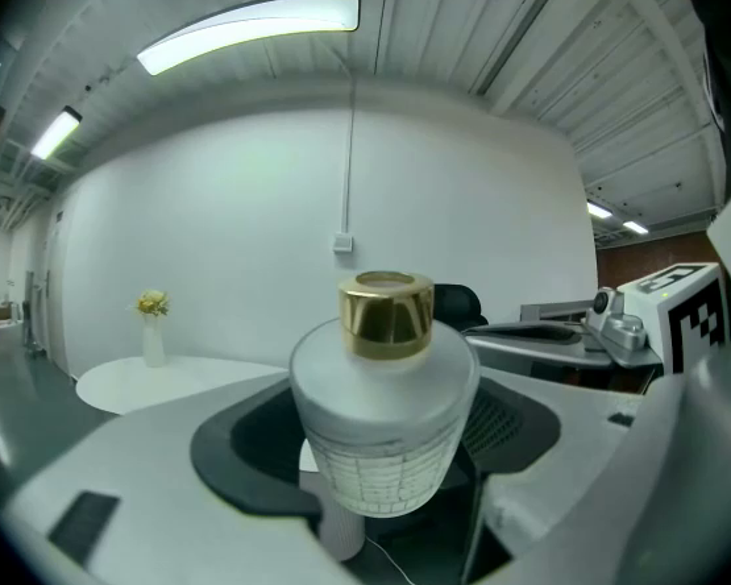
* **real distance the point at (510, 289) to the point at (248, 365):** 57.7 inches
* **depth at the point at (551, 210):** 38.6 inches
* **the point at (239, 231) z distance from camera:** 35.9 inches
* **the point at (447, 110) distance from viewpoint:** 36.5 inches
